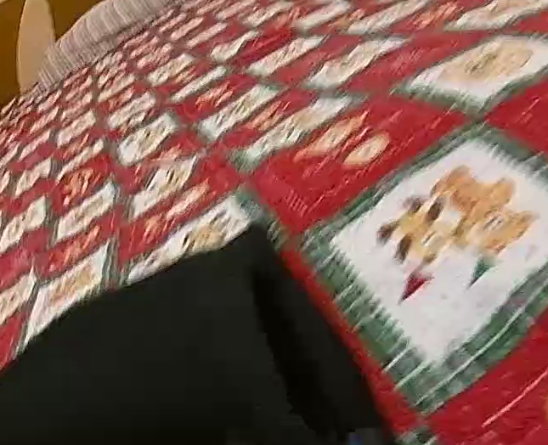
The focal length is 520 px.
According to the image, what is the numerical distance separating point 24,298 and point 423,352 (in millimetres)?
365

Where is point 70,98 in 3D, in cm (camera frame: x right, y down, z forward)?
(-46.5, -29.7, 111.8)

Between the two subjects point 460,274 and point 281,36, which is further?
point 281,36

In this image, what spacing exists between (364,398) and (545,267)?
0.224ft

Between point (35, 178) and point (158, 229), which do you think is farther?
point (35, 178)

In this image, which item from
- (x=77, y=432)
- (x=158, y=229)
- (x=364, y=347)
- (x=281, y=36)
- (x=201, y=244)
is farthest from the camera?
(x=281, y=36)

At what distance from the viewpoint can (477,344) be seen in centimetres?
13.9

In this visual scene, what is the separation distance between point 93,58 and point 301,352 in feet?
4.88

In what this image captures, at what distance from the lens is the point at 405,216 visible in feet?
0.63

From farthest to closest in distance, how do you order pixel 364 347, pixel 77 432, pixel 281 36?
pixel 281 36, pixel 77 432, pixel 364 347

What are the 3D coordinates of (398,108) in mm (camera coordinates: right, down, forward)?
(64, -62, 268)

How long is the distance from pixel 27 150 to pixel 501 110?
0.91 metres

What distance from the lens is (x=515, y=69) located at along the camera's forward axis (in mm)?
242

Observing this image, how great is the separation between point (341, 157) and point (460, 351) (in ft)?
0.43

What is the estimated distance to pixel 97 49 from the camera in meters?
1.46

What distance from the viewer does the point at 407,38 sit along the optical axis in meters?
0.41

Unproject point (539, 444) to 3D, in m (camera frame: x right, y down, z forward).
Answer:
(0.066, 0.053, 0.110)

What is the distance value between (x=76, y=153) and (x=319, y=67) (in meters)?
0.41

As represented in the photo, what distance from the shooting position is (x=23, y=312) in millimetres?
365

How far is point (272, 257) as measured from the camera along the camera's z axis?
202 millimetres

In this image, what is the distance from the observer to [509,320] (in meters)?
0.14

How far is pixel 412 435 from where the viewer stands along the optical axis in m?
0.13

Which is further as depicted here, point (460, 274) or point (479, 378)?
point (460, 274)
